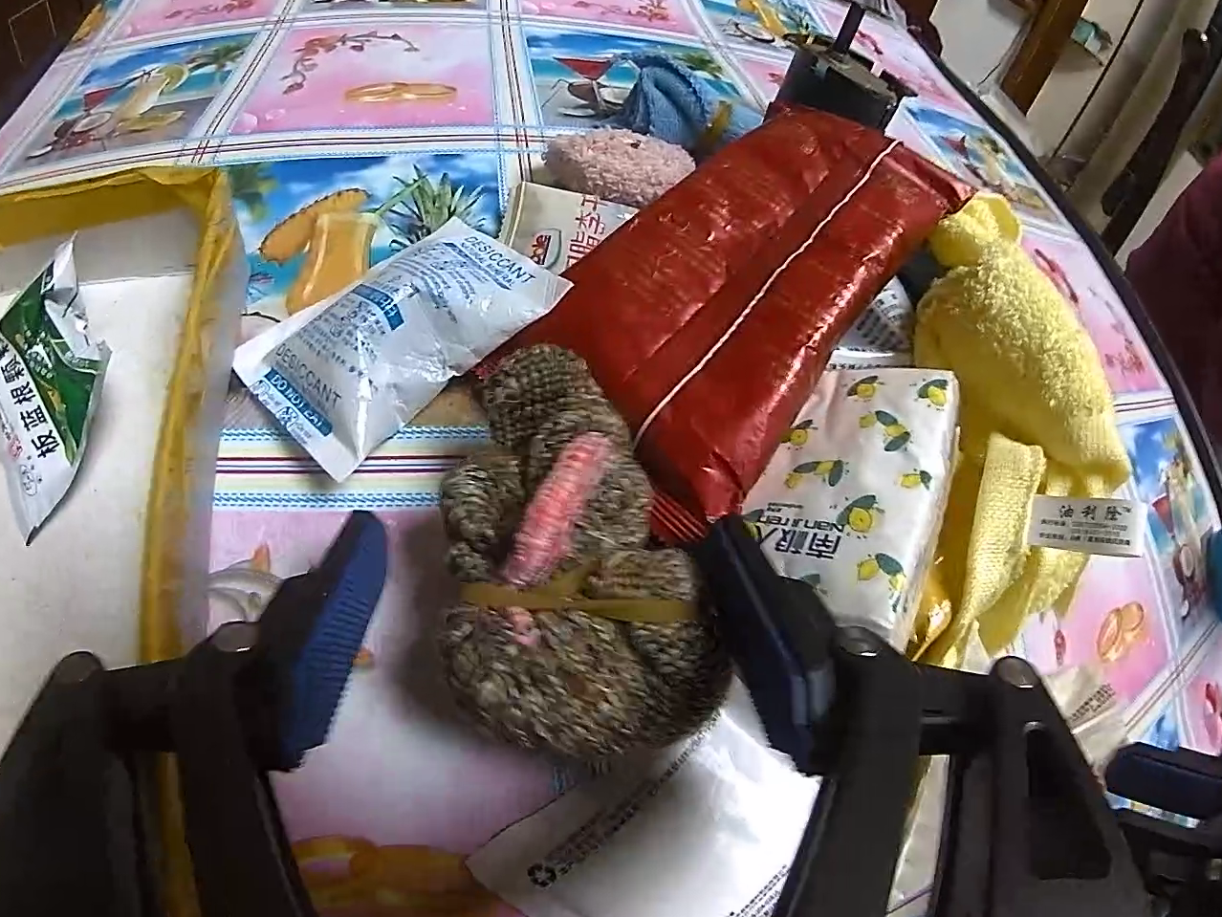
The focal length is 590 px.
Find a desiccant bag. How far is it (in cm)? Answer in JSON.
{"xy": [390, 351], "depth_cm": 14.3}
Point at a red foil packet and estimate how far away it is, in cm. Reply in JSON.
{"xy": [763, 294], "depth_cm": 14.3}
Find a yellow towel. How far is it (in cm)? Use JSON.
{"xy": [1012, 351], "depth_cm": 11.8}
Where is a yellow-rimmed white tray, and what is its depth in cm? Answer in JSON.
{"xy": [189, 332], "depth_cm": 11.8}
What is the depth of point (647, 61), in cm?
22.7
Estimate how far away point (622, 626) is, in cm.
9.4
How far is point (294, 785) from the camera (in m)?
0.102
